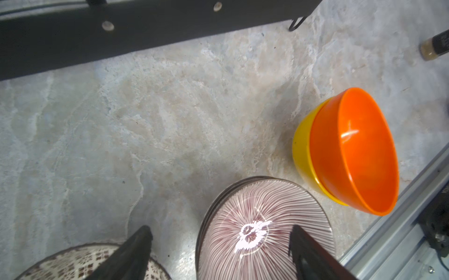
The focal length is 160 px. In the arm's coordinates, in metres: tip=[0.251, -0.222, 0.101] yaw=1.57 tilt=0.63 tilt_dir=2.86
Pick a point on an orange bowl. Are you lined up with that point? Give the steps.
Orange bowl: pixel (353, 152)
Spot straight below the gripper: (210, 216)
Offset right in the picture: about 0.180 m
Offset up in the picture: about 0.054 m
Picture right, in the arm's axes = (cos(yaw), sin(yaw)) = (cos(1.57), sin(1.57)) = (0.001, 1.000)
Picture up, in the arm's axes = (-sin(yaw), cos(yaw)) = (-1.000, 0.001)
Move = offset right * picture right + offset up * picture up = 0.180 * (0.001, 1.000) + 0.054 * (-1.000, 0.001) = (-0.054, 0.180) m
New position = tip + move = (0.251, -0.222) + (-0.054, 0.180) = (0.197, -0.042) m
Length of the move = sqrt((-0.054)^2 + 0.180^2) = 0.188 m
Lined up (within 0.02 m)? 0.188 >= 0.02, so no
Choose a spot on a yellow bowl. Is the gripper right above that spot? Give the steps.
Yellow bowl: pixel (301, 138)
Spot straight below the gripper: (210, 216)
Offset right in the picture: about 0.101 m
Offset up in the picture: about 0.066 m
Picture right, in the arm's axes = (cos(yaw), sin(yaw)) = (cos(1.57), sin(1.57)) = (0.001, 1.000)
Picture up, in the arm's axes = (-sin(yaw), cos(yaw)) = (-1.000, 0.001)
Move = offset right * picture right + offset up * picture up = 0.101 * (0.001, 1.000) + 0.066 * (-1.000, 0.001) = (-0.066, 0.101) m
New position = tip + move = (0.251, -0.222) + (-0.066, 0.101) = (0.185, -0.121) m
Length of the move = sqrt((-0.066)^2 + 0.101^2) = 0.121 m
Lined up (within 0.02 m)? 0.121 >= 0.02, so no
